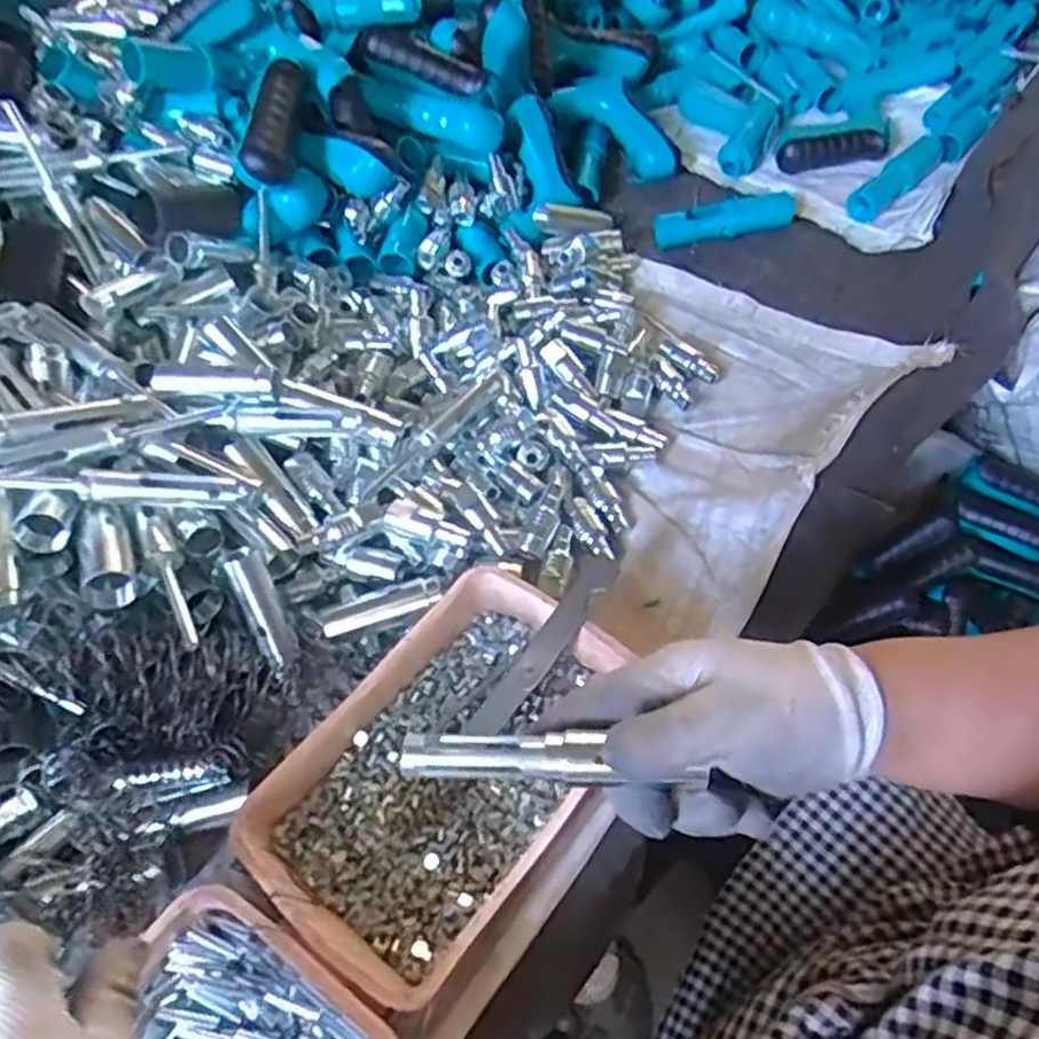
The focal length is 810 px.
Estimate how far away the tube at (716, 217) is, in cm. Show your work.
Edge pixels: (654, 232), (795, 204)
True size ≈ 12.8 cm
Size in the image = sqrt((795 - 654)^2 + (232 - 204)^2) = 144 px
Depth = focal length * true size / size in the image = 810 * 12.8 / 144 = 72.0 cm
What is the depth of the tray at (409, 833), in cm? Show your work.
Edge pixels: (552, 604), (301, 933)
True size ≈ 22.3 cm
Size in the image = sqrt((552 - 301)^2 + (933 - 604)^2) = 414 px
Depth = focal length * true size / size in the image = 810 * 22.3 / 414 = 43.6 cm
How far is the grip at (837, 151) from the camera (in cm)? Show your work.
Edge pixels: (775, 159), (885, 141)
True size ≈ 10.6 cm
Size in the image = sqrt((885 - 775)^2 + (159 - 141)^2) = 111 px
Depth = focal length * true size / size in the image = 810 * 10.6 / 111 = 77.4 cm
